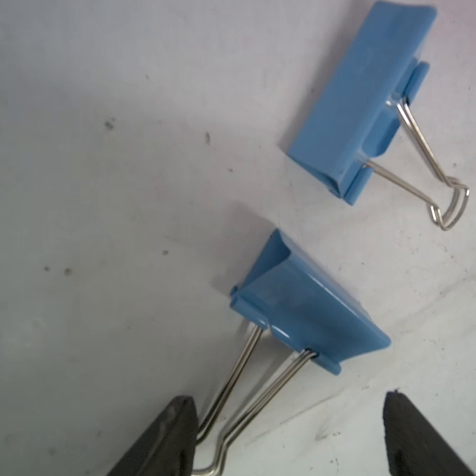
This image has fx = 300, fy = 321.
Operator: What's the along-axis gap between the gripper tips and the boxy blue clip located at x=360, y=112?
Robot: Around 3 cm to go.
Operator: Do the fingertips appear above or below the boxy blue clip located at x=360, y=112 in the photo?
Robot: The fingertips appear below the boxy blue clip located at x=360, y=112 in the photo.
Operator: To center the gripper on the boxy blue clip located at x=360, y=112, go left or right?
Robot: Right for the boxy blue clip located at x=360, y=112.
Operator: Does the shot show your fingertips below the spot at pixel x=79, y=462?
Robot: No.
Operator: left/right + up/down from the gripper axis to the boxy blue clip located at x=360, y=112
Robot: You'd move 2 cm right and 8 cm up.
